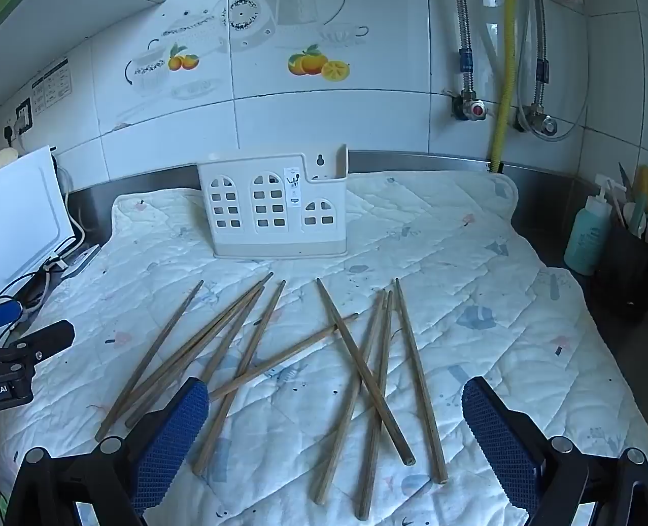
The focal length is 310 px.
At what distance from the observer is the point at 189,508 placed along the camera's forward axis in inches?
5.66

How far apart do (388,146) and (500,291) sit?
1.003ft

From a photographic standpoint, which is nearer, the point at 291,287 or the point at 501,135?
the point at 291,287

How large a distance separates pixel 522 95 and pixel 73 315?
0.774 metres

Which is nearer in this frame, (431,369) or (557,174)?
(431,369)

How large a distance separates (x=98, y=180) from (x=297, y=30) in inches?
20.78

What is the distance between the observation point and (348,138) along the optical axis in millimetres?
500

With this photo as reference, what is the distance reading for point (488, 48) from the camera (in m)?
0.379

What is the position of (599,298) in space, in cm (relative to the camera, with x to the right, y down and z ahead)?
(39.3, 3.9, 31.6)

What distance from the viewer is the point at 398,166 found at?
1.619ft

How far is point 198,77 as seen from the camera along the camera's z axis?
45.4cm

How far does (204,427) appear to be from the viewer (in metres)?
0.203

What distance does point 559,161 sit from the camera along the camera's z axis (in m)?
0.450

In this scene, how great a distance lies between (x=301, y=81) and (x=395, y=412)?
490 millimetres

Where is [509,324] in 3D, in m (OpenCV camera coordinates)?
(0.190, 0.060, 0.276)

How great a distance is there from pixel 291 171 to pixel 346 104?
0.203 metres

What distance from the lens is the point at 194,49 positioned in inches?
16.76

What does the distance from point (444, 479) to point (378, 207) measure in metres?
0.430

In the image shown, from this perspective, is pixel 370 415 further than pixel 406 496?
Yes

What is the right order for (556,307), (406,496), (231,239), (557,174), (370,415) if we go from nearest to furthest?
1. (406,496)
2. (370,415)
3. (556,307)
4. (231,239)
5. (557,174)

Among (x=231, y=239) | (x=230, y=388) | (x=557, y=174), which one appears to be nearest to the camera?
(x=230, y=388)

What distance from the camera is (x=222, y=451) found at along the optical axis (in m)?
0.185

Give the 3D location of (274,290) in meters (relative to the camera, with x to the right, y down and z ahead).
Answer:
(-0.057, 0.031, 0.356)
